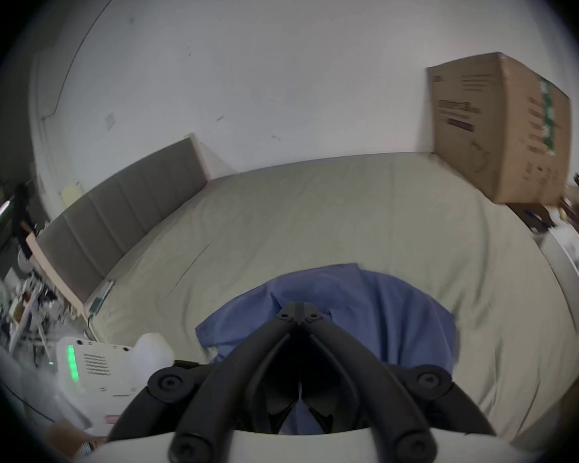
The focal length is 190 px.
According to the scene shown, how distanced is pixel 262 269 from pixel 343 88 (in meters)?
0.94

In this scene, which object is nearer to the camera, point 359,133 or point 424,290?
point 424,290

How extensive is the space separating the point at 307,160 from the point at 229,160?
53.0 centimetres

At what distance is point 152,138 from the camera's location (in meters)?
1.18

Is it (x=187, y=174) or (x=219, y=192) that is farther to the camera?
(x=187, y=174)

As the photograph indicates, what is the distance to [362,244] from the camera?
385 mm

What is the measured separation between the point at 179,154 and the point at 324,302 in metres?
1.19

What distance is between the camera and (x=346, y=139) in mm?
910

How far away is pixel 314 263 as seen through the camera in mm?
380

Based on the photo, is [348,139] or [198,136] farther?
[198,136]

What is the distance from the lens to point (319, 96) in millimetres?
802

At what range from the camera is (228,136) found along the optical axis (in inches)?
41.98

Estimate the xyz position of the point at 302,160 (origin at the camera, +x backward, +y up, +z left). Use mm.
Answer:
(-1064, 419, -75)

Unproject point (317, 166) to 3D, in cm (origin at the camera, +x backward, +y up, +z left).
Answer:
(-87.0, 31.5, -13.5)

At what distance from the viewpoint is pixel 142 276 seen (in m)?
0.49

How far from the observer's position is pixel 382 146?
2.871ft

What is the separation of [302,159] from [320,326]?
3.550 ft
